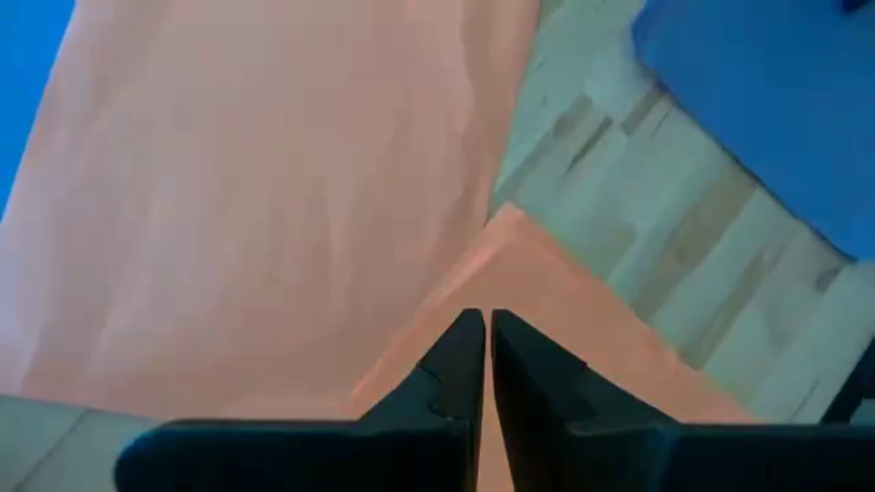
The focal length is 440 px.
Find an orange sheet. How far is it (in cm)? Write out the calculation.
Pixel: (244, 219)
Endpoints: (8, 209), (486, 209)
Apparent size = 486 - 8 = 478 px
Actual size ≈ 24.1 cm
Distance = focal length · actual size / apparent size = 440 · 24.1 / 478 = 22.2 cm
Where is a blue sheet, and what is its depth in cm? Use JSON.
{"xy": [760, 62], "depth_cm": 29.4}
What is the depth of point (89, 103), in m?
0.220
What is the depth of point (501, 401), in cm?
9.1
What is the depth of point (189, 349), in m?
0.230
